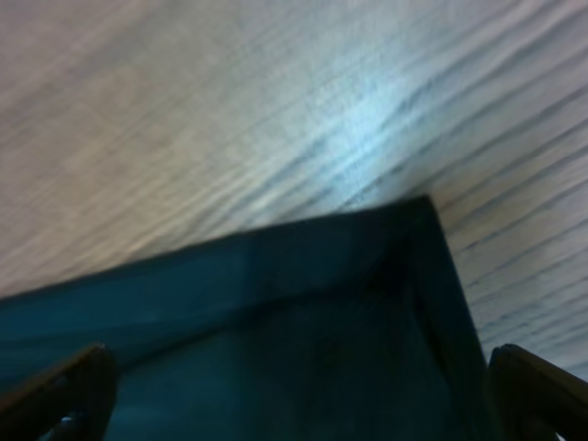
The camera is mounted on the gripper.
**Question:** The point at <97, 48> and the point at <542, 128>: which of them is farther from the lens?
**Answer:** point at <97, 48>

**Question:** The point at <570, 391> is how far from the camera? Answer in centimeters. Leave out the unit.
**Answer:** 6.8

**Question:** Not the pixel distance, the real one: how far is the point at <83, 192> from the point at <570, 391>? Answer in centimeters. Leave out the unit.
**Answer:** 20.7

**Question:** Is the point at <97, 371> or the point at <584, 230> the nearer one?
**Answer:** point at <97, 371>

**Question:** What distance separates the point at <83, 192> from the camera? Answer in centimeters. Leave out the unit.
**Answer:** 20.0

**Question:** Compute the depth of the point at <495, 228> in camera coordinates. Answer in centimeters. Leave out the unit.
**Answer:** 14.9

